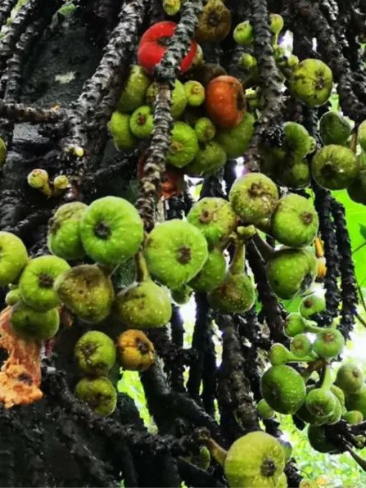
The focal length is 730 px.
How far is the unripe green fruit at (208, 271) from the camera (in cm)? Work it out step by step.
Endpoints: (223, 251), (197, 292)
Physical size ≈ 5.0 cm
Size in the image = sqrt((223 - 197)^2 + (292 - 251)^2) = 49 px
Distance = focal length * physical size / size in the image = 730 * 5.0 / 49 = 74.5 cm
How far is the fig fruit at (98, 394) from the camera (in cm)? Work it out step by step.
Endpoints: (75, 394), (117, 394)
Physical size ≈ 4.8 cm
Size in the image = 117 - 75 = 42 px
Distance = focal length * physical size / size in the image = 730 * 4.8 / 42 = 83.4 cm
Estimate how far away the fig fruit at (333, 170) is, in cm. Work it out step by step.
Endpoints: (310, 167), (361, 167)
Physical size ≈ 6.2 cm
Size in the image = 361 - 310 = 51 px
Distance = focal length * physical size / size in the image = 730 * 6.2 / 51 = 88.7 cm
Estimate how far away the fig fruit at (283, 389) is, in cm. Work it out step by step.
Endpoints: (283, 364), (283, 414)
Physical size ≈ 5.9 cm
Size in the image = 414 - 364 = 50 px
Distance = focal length * physical size / size in the image = 730 * 5.9 / 50 = 86.1 cm
